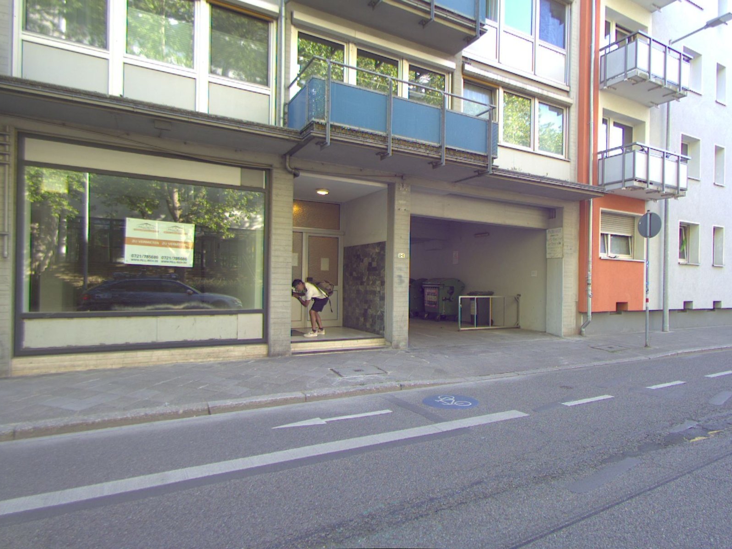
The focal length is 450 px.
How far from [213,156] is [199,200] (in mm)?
2162

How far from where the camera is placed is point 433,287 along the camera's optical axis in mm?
15336

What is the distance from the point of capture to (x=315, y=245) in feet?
37.2

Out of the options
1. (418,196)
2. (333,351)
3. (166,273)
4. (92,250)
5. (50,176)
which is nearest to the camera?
(50,176)

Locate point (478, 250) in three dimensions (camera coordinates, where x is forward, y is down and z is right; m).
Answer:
(14.93, -0.79, 3.79)

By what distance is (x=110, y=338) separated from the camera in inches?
285

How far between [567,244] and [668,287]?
15.8ft

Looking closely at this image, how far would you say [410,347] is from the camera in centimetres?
933

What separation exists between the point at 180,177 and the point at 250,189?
4.01 ft

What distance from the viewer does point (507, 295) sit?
1378 cm

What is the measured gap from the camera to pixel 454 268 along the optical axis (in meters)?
16.1

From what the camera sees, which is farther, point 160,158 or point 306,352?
point 306,352

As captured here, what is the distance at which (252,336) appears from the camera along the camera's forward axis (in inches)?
322

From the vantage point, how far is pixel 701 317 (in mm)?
15171

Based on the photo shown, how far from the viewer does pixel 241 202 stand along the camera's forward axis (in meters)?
9.79

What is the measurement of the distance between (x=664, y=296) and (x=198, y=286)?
16.0 metres

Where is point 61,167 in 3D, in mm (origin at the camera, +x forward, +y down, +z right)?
(7026, -1543, -4549)

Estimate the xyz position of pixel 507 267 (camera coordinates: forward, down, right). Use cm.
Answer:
(1374, -20, 440)

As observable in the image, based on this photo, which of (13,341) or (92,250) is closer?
(13,341)

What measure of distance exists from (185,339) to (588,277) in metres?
10.2

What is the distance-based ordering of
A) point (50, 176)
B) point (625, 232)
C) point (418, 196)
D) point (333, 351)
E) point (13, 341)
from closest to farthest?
point (13, 341)
point (50, 176)
point (333, 351)
point (418, 196)
point (625, 232)

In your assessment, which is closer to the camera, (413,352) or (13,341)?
(13,341)

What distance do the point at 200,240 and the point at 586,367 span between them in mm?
13500
